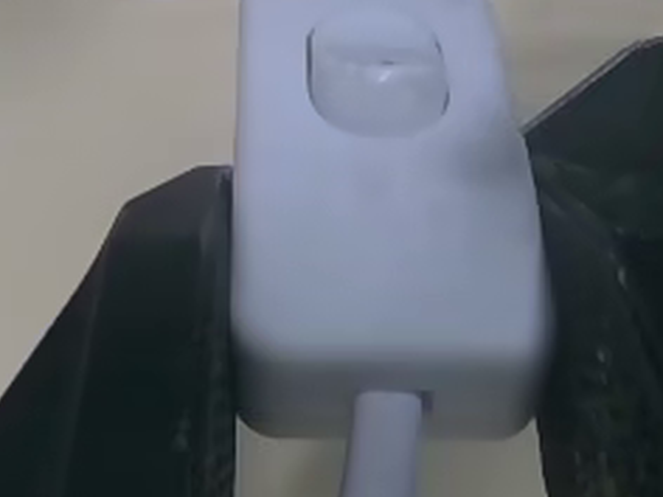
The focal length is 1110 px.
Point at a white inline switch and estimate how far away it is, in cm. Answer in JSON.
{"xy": [383, 197], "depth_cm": 8.5}
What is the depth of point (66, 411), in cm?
6.7
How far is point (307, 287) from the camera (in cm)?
8.1
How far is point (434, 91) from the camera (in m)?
0.092
